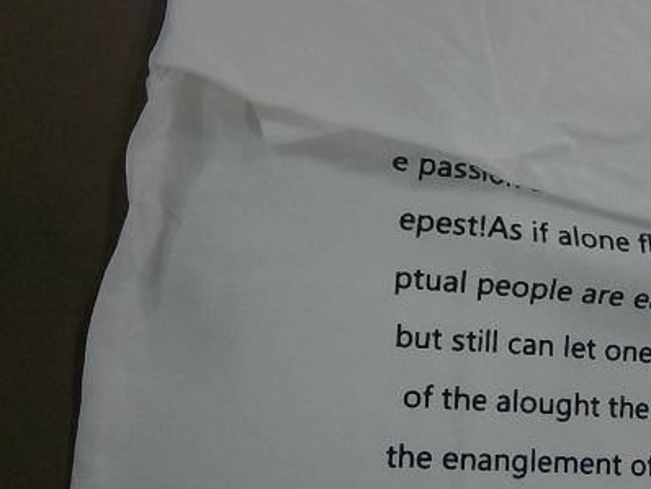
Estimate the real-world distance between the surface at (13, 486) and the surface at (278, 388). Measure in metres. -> 0.094 m
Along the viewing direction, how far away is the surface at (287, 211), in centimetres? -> 27.8 cm
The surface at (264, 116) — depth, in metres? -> 0.282 m
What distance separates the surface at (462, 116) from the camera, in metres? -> 0.290 m
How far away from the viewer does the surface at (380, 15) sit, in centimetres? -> 29.2 cm
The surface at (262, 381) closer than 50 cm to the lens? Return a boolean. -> true
